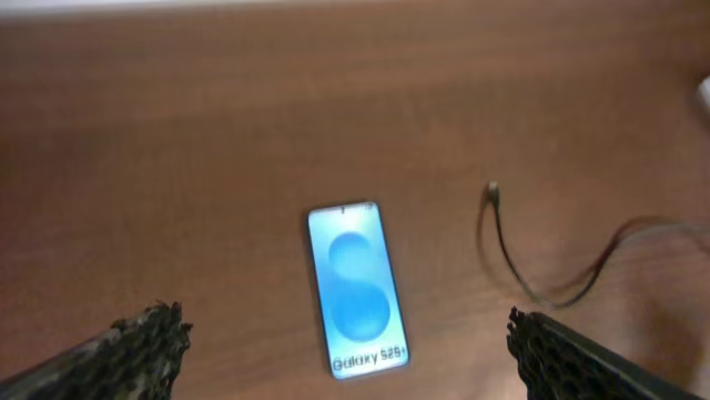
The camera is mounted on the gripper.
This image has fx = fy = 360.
- How long is the phone at (366, 339) physically (cm)?
= 15.9
- What depth does the camera see the phone at (366, 339) at (cm)?
= 33.6
- Check whether the width of the phone at (366, 339) is under 4.9 cm. Yes or no?
= no
